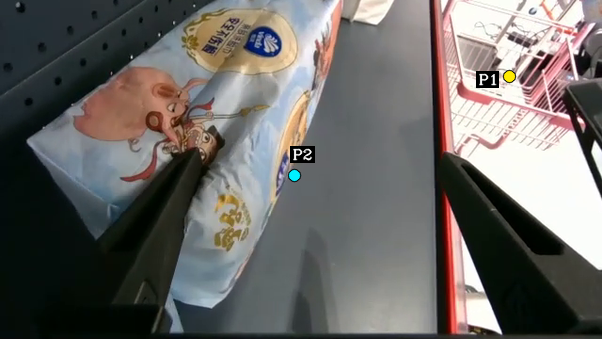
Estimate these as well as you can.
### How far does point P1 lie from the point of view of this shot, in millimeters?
1459

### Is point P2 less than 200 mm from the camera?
no

